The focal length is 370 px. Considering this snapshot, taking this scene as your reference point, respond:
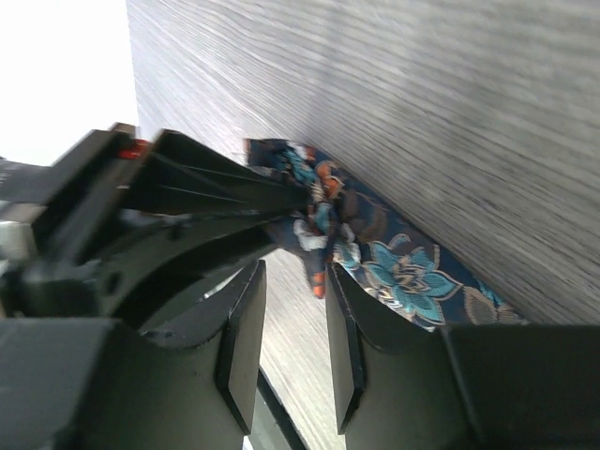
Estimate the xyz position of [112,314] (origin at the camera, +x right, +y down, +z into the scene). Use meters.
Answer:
(-0.070, 0.033, 0.135)

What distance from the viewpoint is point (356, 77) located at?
0.157 meters

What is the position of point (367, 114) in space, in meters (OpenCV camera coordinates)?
(0.028, -0.047, 0.157)

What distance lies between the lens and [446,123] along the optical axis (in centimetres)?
12.6

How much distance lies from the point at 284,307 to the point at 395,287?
140 millimetres

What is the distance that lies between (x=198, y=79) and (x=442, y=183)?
0.254 meters

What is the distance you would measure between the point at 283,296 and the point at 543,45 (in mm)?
214

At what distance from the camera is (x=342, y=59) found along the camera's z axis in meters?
0.162

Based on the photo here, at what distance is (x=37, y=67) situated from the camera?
47.7 cm

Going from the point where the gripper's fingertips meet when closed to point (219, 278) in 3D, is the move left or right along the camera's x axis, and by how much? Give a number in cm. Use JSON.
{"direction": "left", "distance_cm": 3.5}

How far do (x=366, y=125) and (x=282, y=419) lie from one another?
27.9cm

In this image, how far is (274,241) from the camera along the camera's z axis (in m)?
0.179

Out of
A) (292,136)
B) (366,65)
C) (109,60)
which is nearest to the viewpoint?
(366,65)

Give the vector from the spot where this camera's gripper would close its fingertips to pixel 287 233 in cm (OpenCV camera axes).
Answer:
(-0.4, -1.4, 2.2)

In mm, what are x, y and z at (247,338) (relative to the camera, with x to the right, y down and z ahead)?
(-14, 30, 96)

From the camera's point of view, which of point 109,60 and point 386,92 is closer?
point 386,92

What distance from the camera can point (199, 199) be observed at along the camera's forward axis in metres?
0.159

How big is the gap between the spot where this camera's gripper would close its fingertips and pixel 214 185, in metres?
0.051

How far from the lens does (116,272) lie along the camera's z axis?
0.374ft

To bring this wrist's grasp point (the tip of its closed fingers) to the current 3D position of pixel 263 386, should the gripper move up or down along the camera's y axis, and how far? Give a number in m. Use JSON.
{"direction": "down", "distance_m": 0.137}

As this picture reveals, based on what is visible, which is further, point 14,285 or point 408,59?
point 408,59

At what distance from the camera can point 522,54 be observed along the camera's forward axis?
0.102 metres

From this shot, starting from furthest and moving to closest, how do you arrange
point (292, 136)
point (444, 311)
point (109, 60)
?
point (109, 60) → point (292, 136) → point (444, 311)

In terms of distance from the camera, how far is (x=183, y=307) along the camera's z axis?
0.527 ft

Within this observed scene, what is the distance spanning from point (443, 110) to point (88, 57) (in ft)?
1.772

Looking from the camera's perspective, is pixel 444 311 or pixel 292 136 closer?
pixel 444 311

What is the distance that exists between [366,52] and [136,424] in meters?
0.150
